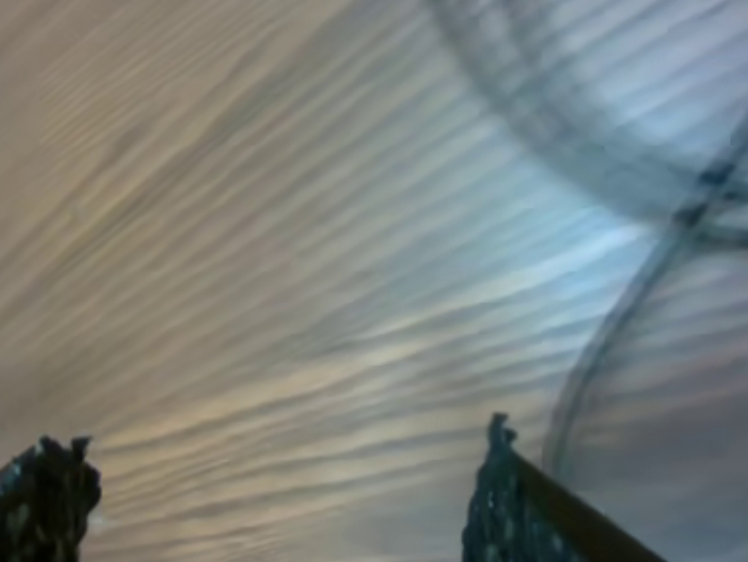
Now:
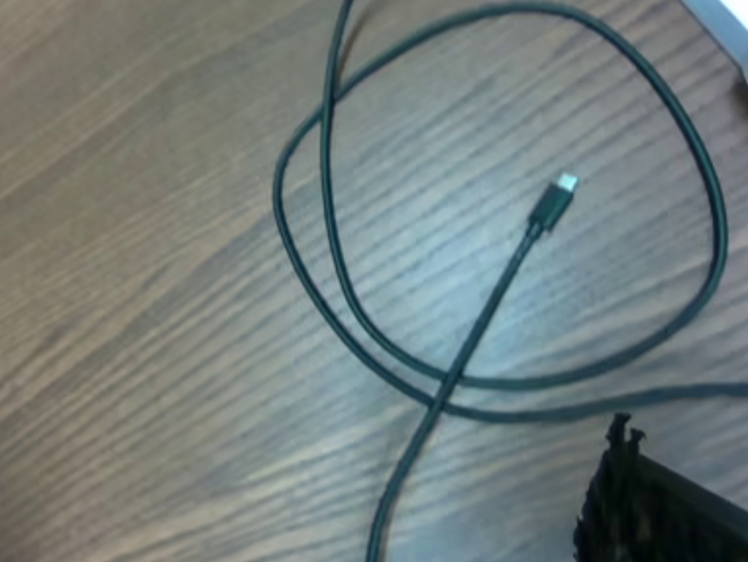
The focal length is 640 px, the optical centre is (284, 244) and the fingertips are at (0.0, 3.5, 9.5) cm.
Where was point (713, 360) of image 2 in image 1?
out of view
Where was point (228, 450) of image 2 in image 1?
[342, 294]
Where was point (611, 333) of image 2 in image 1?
out of view
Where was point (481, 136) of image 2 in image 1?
out of view
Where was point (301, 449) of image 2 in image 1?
[448, 294]
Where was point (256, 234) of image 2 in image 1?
out of view
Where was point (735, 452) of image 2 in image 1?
out of view
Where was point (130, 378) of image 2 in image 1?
[215, 195]
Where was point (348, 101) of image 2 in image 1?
out of view
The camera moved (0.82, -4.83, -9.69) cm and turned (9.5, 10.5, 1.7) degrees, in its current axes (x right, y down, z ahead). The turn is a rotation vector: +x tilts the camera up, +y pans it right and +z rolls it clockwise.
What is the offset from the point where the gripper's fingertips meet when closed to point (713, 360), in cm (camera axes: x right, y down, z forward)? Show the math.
Same point in image 1: out of view, so can't triangulate
Estimated depth ≈ 26.2 cm
Right of the camera ≈ 17.8 cm
Down from the camera ≈ 4.8 cm
From the fingertips = (right, down, depth) - fingertips = (17.8, 4.8, 26.2) - (0.0, 3.5, 9.5) = (17.8, 1.3, 16.7) cm
Between the fingers? no
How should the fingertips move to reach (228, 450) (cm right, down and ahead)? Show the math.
Same point in image 1: (342, 294)
Lens distortion: small
Corrected for the turn = (342, 294) rotated by (-9.5, -10.5, -1.7) degrees = (227, 403)
Parallax in y = 403 - 450 = -47 px
Pixels from centre = 403 - 244 = 159 px
Depth = (focal length × move down - pixels from centre × move ahead) / parallax = (640 × (-4.83) - 159 × (-9.69)) / (-47) = (-3091.2 - (-1540.71)) / (-47) = -1550.49 / (-47) = 33.0 cm
Right of the camera = (x - centre x) × depth / focal length = (228 - 284) × 33.0 / 640 = -2.9 cm
Down from the camera = (y - centre y) × depth / focal length = (450 - 244) × 33.0 / 640 = 10.6 cm
From the fingertips = (right, down, depth) - fingertips = (-2.9, 10.6, 33.0) - (0.0, 3.5, 9.5) = (-2.9, 7.1, 23.5) cm
Between the fingers? no
